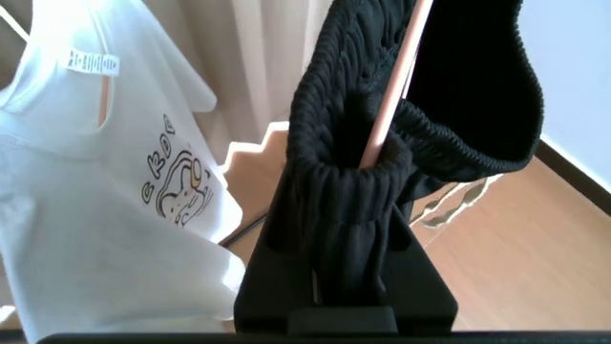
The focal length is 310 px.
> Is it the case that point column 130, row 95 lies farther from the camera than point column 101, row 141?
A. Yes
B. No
A. Yes
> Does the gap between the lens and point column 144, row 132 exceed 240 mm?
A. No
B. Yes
B. Yes
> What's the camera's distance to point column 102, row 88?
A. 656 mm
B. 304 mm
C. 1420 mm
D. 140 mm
B. 304 mm
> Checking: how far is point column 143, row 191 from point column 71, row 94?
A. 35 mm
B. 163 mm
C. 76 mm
B. 163 mm
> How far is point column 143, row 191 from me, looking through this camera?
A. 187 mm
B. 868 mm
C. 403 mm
C. 403 mm
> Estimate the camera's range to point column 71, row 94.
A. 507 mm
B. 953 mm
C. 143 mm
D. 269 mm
D. 269 mm
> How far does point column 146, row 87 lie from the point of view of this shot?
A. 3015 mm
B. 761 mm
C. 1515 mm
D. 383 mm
D. 383 mm
